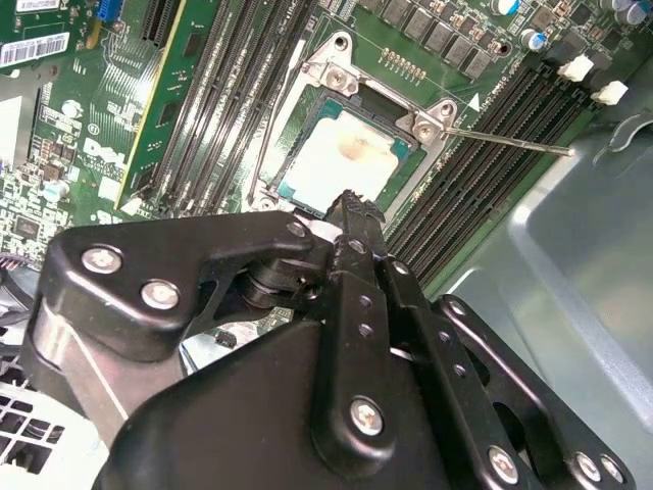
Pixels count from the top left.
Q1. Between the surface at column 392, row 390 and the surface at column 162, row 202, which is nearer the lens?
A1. Going with the surface at column 392, row 390.

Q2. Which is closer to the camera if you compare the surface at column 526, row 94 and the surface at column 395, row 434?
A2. The surface at column 395, row 434 is in front.

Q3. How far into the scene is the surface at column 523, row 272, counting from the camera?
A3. Roughly 189 millimeters from the viewpoint.

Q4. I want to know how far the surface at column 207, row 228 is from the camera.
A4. About 93 millimeters from the camera.

